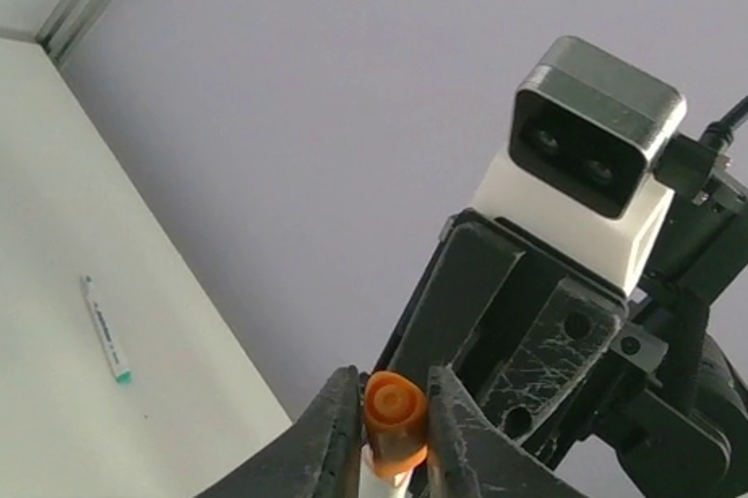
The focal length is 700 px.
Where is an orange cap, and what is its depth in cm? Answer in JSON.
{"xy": [395, 398], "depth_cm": 13.5}
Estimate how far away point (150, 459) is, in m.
0.590
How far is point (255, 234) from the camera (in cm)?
80.7
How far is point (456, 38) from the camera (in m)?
0.681
